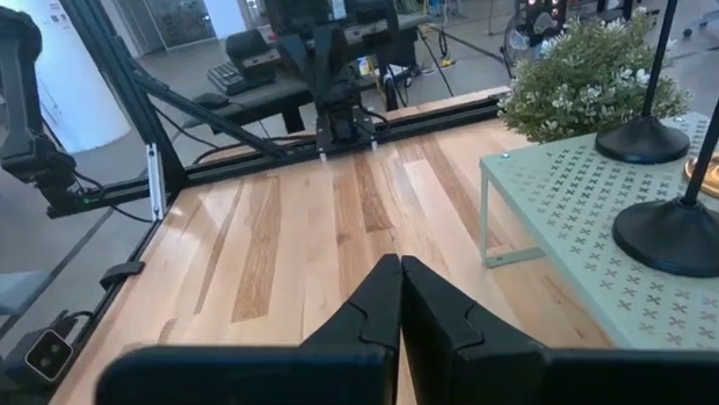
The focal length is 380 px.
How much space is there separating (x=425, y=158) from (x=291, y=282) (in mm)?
339

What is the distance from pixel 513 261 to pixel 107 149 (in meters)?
4.029

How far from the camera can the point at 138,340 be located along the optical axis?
437mm

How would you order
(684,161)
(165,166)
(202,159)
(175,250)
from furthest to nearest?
1. (202,159)
2. (165,166)
3. (175,250)
4. (684,161)

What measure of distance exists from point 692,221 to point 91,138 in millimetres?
4295

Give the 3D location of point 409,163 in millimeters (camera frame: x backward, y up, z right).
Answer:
(-671, 70, 90)

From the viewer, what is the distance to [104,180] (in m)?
0.818

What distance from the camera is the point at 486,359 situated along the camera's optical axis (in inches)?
2.05

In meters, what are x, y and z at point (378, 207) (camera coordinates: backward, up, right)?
(-0.573, -0.007, 0.029)

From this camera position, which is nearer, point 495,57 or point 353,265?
point 353,265

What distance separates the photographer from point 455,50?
397.2cm

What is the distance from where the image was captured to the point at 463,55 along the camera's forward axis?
3858mm

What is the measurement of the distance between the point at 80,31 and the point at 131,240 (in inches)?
13.62

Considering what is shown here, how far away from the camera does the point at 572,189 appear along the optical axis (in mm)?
294

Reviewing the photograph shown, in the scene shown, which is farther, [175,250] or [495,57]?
[495,57]

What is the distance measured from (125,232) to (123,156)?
10.165ft

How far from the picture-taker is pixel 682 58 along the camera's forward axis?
270.1 cm

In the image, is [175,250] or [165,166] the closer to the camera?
[175,250]

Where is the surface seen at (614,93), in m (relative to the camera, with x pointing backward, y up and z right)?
(-0.379, 0.112, 0.260)

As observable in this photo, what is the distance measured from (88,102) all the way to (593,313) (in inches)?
165.68

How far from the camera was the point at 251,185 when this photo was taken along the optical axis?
28.33 inches

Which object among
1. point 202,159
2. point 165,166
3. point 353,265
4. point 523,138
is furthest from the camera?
point 202,159

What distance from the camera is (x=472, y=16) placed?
4.558m
